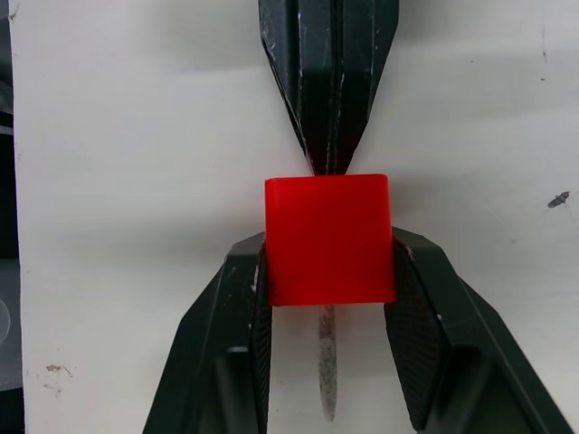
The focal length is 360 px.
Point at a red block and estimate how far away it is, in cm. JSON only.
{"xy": [328, 226], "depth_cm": 7.9}
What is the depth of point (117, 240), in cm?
10.7
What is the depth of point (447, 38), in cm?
11.1
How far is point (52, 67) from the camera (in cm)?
11.3
